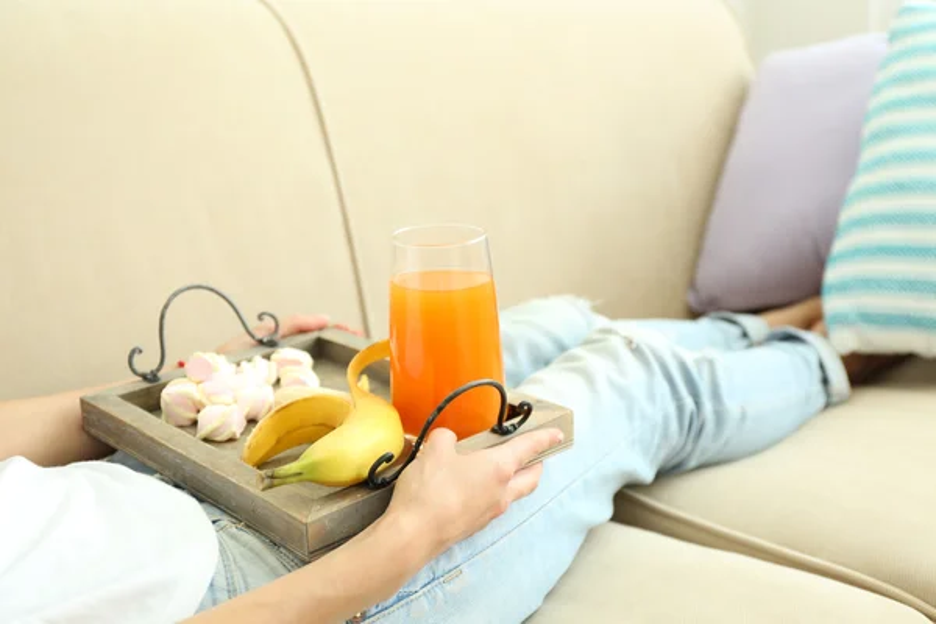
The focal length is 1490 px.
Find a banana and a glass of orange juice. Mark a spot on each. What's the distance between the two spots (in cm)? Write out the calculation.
Banana: pixel (348, 436), depth ≈ 105.5 cm
Glass of orange juice: pixel (443, 328), depth ≈ 111.9 cm
Difference across the image ≈ 10.1 cm
Depth difference = 111.9 - 105.5 = 6.4 cm
Distance = √(difference across the image² + depth difference²) = √(10.1² + 6.4²) = 12.0 cm
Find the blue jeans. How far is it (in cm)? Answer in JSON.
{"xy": [610, 448], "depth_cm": 132.5}
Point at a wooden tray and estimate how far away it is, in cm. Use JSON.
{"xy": [236, 479], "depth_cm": 108.6}
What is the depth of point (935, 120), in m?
1.564
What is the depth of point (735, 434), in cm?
143.4
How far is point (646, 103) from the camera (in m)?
1.839
